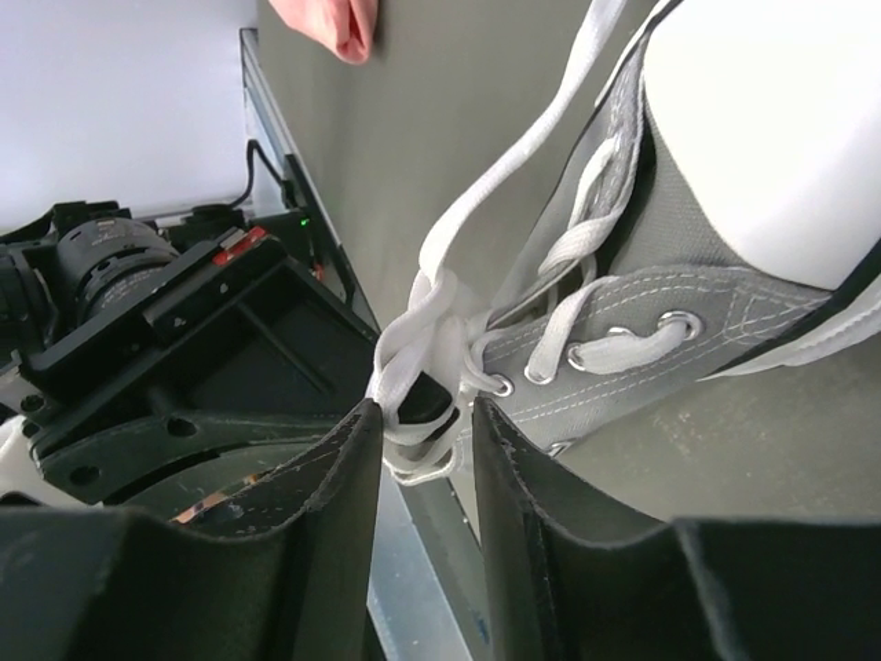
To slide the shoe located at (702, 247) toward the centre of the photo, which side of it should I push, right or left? Right
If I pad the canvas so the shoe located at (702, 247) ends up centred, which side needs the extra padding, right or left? Right
